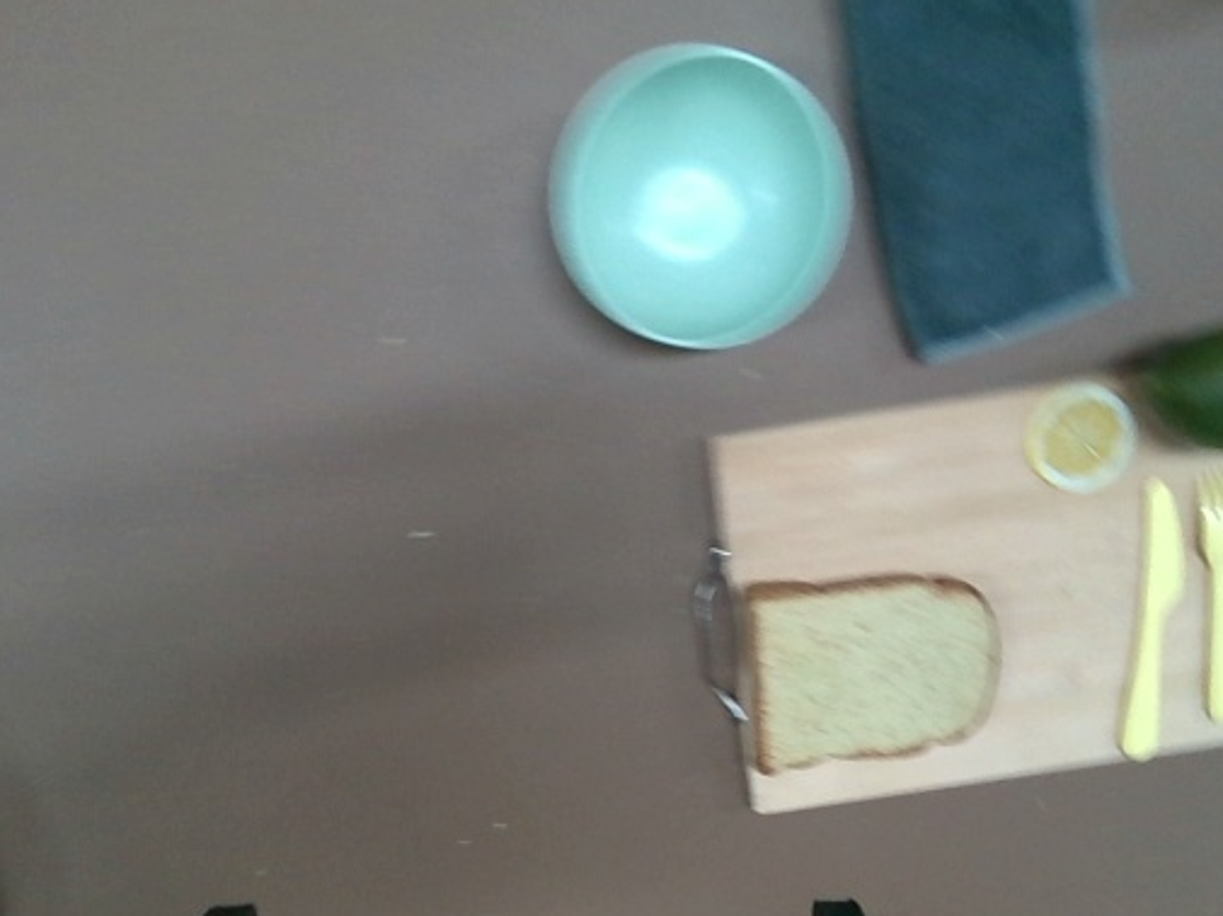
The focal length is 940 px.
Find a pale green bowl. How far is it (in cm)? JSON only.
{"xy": [701, 190], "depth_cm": 47.4}
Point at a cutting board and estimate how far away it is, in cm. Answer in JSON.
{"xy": [911, 488], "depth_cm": 52.9}
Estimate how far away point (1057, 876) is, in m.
0.619
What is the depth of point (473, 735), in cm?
57.5
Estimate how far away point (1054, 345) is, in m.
0.518
